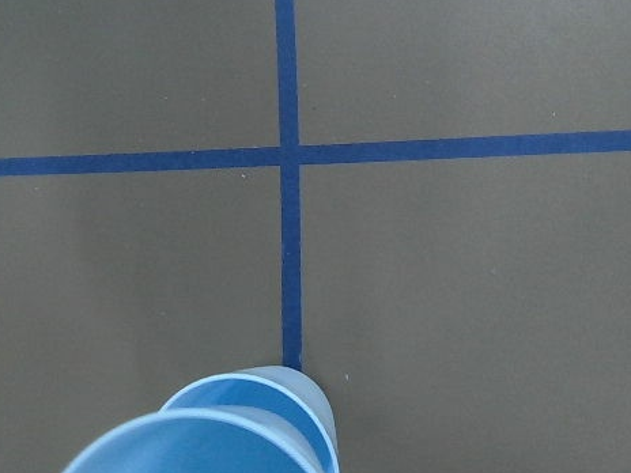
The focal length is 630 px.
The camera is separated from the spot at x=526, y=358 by 31 centimeters.
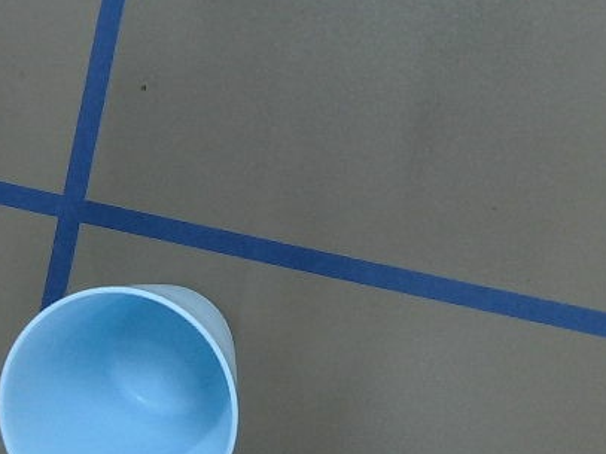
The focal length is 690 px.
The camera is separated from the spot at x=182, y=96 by 29 centimeters.
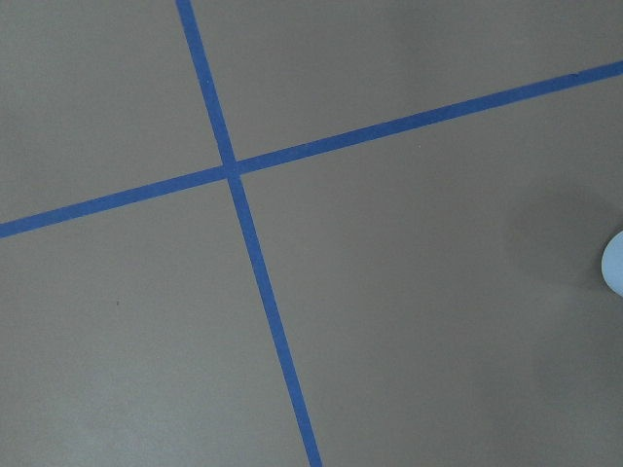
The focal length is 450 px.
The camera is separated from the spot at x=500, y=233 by 35 centimeters.
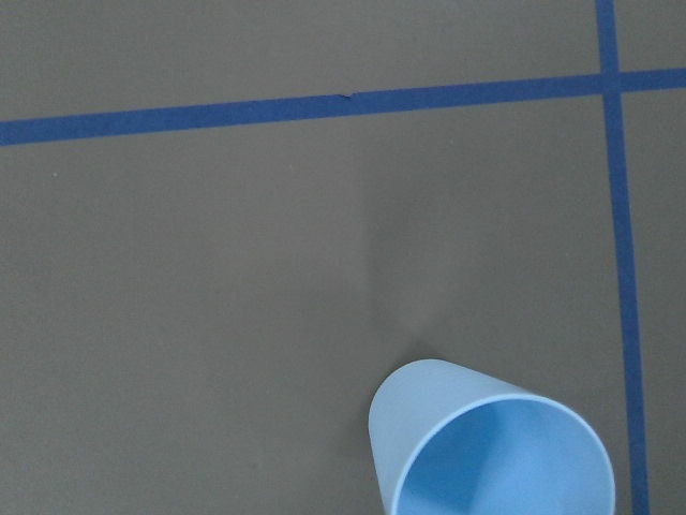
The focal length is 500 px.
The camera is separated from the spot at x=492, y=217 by 24 centimeters.
